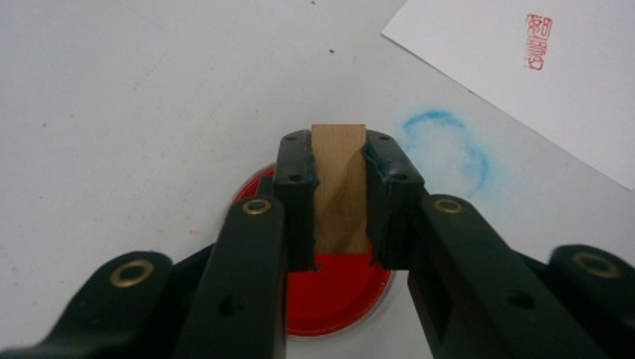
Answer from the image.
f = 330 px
(1) how far is the spot at (x=506, y=311) from the spot at (x=460, y=117) in real life
Tell me briefly.
Solution: Around 13.5 cm.
(2) Work out whether the spot at (x=536, y=190) or the spot at (x=271, y=30) is the more distant one. Tell me briefly.
Solution: The spot at (x=271, y=30) is further.
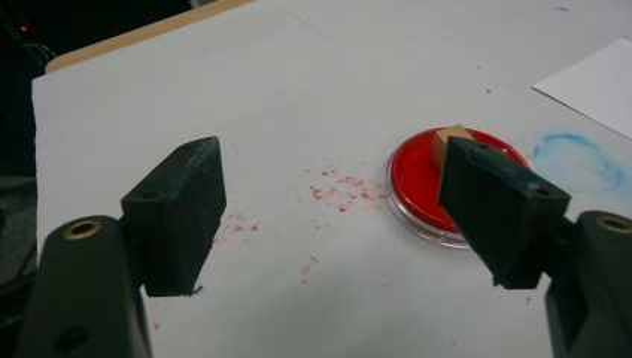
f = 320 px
(3) how far is the spot at (x=224, y=258) from the spot at (x=276, y=35) in real life
Tell me briefly.
Solution: Around 26.0 cm.
(4) Work out whether the spot at (x=276, y=35) or the spot at (x=410, y=139) is the more distant one. Tell me briefly.
Solution: The spot at (x=276, y=35) is further.
